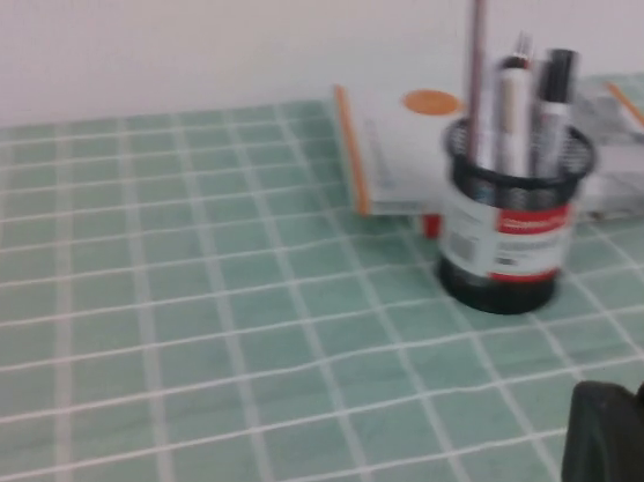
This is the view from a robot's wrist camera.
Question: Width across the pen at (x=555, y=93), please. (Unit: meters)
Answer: 0.019 meters

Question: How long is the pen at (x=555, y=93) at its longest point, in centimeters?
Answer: 8.2 centimeters

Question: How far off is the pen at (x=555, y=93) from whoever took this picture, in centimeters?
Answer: 44.0 centimeters

